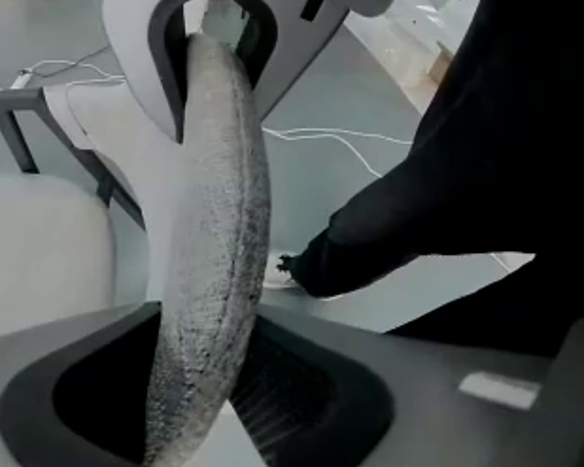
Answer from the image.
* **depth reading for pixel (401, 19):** 1.46 metres
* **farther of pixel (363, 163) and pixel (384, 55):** pixel (384, 55)
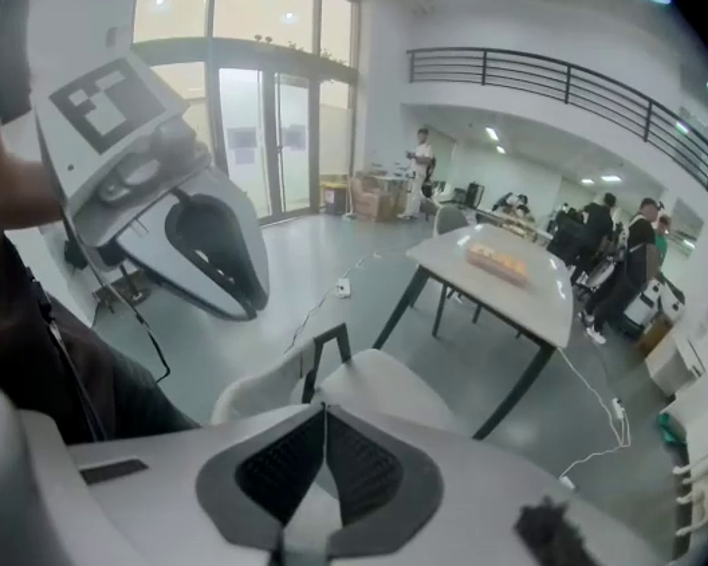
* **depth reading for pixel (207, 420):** 0.75 metres
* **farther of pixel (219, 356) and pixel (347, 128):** pixel (347, 128)
